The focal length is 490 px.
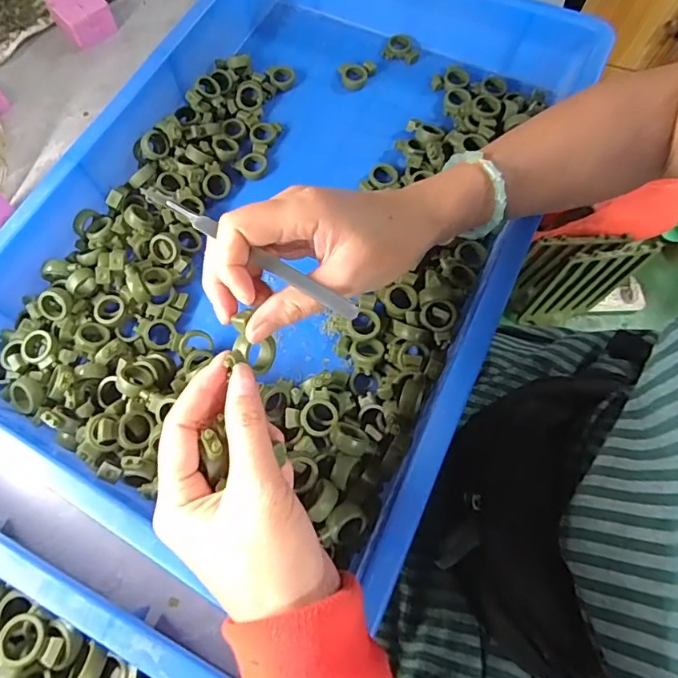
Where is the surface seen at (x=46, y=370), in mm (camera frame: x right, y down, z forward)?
(-230, 24, 363)

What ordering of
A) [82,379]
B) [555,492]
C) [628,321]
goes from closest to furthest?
[82,379]
[555,492]
[628,321]

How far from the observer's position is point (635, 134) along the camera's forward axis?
1.073 ft

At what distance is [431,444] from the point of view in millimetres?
334

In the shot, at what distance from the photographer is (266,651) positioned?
21.8 cm

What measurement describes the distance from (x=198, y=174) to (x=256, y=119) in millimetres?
99

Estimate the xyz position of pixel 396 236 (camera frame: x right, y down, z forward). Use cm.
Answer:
(3.1, -6.0, 27.8)

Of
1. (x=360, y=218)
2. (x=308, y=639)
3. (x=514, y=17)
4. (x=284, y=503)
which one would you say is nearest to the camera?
(x=308, y=639)

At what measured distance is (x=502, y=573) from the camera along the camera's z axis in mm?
398

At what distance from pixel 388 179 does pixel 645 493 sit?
0.312 metres

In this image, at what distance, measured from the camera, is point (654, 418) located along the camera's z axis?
13.69 inches

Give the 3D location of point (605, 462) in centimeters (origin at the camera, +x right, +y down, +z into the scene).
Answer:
(18.0, 8.1, 37.0)

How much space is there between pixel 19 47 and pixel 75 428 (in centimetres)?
49.6

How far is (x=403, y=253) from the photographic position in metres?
0.286

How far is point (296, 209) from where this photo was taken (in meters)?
0.247

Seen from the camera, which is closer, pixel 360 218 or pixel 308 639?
pixel 308 639

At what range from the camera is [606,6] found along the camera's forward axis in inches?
26.97

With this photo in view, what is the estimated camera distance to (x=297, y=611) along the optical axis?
0.220 metres

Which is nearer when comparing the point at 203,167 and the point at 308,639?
the point at 308,639

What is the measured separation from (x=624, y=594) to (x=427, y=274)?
242mm

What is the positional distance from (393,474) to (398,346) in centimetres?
9.4

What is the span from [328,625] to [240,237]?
0.181m
